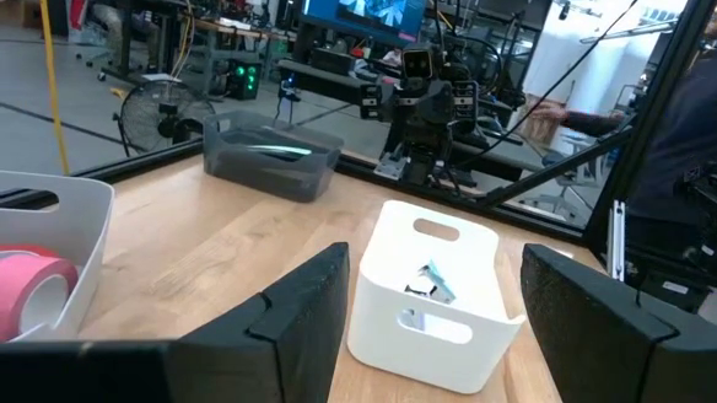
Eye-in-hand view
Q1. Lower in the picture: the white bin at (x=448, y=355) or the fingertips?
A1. In the picture, the white bin at (x=448, y=355) appears lower than the fingertips.

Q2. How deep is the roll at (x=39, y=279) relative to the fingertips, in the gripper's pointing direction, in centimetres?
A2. That'd be 11cm.

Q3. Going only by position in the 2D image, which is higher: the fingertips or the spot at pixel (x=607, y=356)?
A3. The fingertips are higher in the 2D image.

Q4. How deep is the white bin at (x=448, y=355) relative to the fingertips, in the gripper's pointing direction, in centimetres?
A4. That'd be 15cm.

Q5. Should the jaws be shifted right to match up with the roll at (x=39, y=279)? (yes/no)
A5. no

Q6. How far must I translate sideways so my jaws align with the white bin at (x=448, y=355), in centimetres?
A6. I'd say 3cm to the right.

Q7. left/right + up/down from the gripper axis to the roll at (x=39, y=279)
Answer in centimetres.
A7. Move the gripper 23cm to the left and 8cm down.

